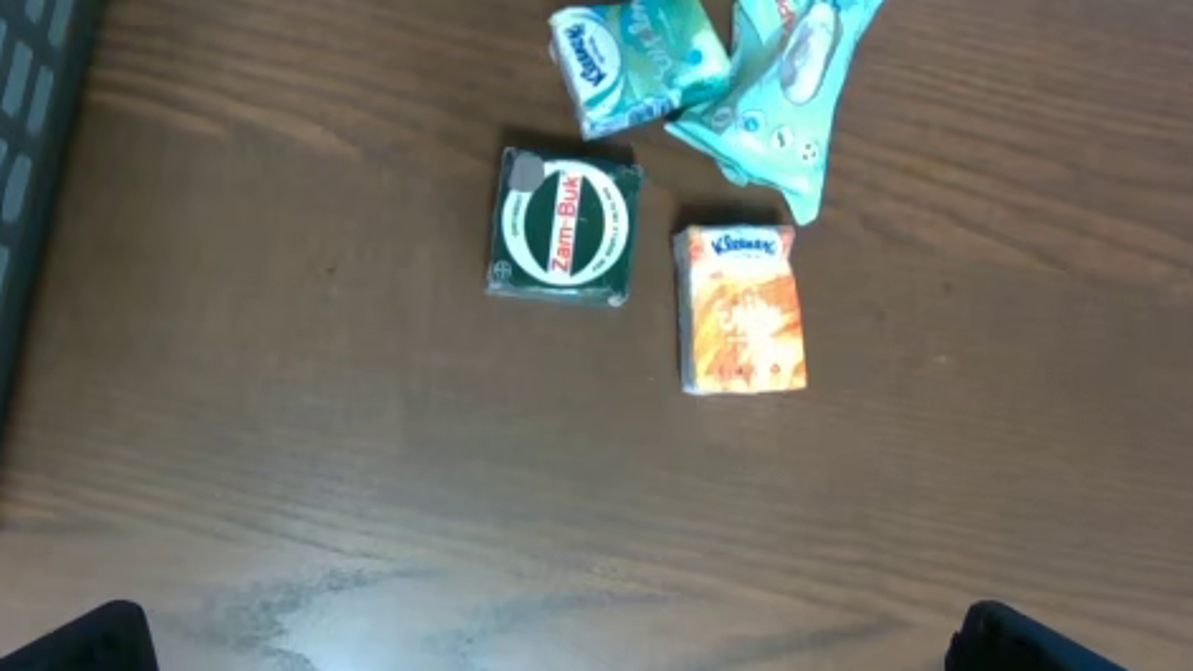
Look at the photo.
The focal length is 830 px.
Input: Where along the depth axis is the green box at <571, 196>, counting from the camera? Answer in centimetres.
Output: About 36 centimetres.
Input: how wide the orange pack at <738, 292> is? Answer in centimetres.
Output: Close to 5 centimetres.
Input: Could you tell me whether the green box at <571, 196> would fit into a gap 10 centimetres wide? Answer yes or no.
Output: Yes
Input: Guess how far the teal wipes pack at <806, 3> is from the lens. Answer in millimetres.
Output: Estimated at 364 millimetres.
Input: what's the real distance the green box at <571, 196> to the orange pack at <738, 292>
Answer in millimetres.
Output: I'd say 84 millimetres.
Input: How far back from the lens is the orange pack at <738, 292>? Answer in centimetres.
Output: The orange pack at <738, 292> sits about 36 centimetres away.
